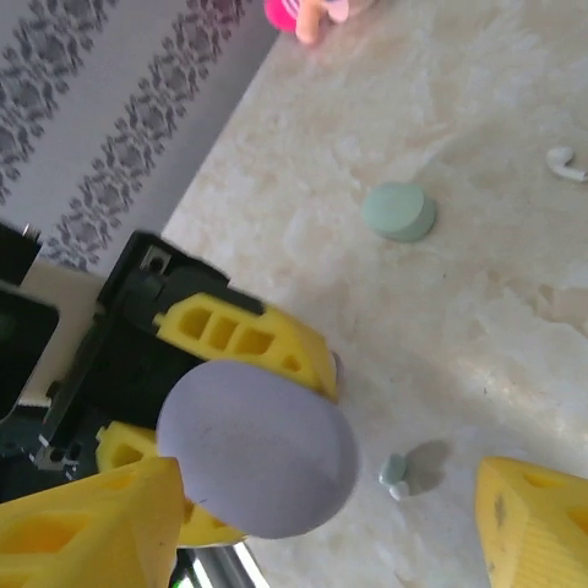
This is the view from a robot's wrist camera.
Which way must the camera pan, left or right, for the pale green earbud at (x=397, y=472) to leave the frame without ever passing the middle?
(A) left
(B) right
A
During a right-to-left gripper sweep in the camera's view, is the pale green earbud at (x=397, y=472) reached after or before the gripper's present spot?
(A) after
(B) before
B
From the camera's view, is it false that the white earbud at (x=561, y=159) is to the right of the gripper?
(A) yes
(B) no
B
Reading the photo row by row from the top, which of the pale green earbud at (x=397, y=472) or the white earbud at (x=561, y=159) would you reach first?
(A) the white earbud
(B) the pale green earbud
A
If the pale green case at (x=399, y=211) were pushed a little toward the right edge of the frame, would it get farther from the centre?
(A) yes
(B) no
A
